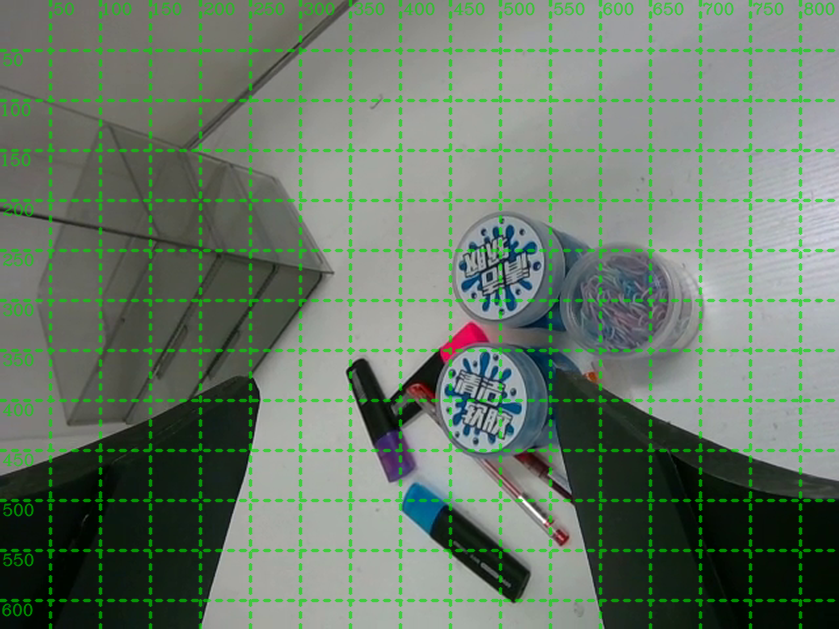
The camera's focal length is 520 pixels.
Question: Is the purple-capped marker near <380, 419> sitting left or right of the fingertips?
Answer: left

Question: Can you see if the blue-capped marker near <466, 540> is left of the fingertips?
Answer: no

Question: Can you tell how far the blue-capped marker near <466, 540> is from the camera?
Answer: 13.8 in

